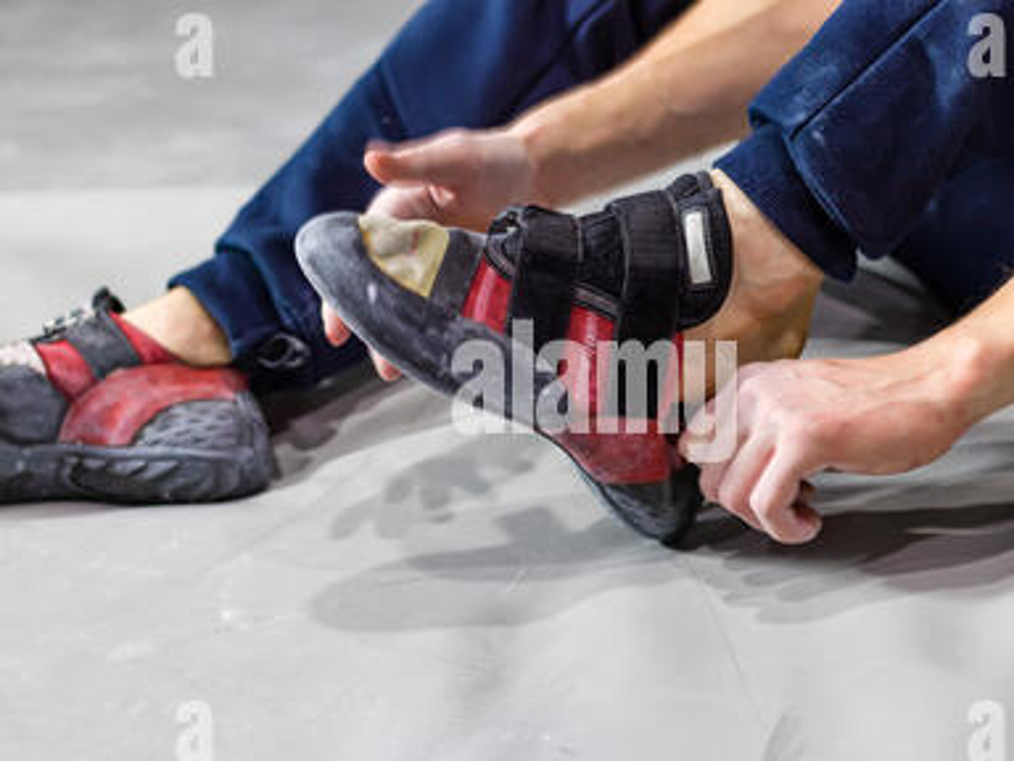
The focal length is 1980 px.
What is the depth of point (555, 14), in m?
1.343
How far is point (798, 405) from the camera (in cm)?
104.7
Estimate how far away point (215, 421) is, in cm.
126.3
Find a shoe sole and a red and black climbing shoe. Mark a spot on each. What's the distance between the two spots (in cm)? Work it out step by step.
Shoe sole: pixel (450, 334), depth ≈ 107.4 cm
Red and black climbing shoe: pixel (550, 323), depth ≈ 109.3 cm
Difference across the image ≈ 5.5 cm
Depth difference = 109.3 - 107.4 = 1.9 cm
Total distance = √(difference across the image² + depth difference²) = √(5.5² + 1.9²) = 5.8 cm
